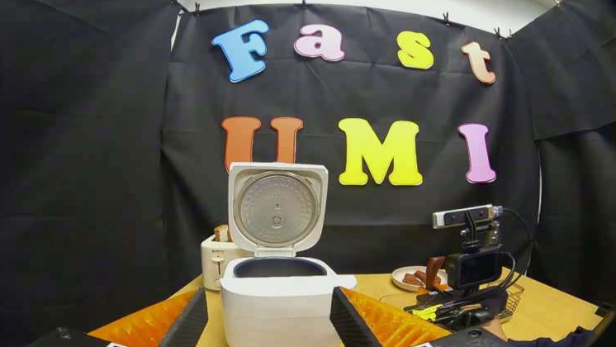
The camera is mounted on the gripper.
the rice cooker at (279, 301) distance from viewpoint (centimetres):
32.4
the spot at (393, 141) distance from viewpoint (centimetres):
99.6
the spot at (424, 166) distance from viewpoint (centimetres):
98.4
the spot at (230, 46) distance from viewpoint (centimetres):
100.0
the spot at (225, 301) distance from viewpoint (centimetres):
33.6
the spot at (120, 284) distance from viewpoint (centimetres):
64.7
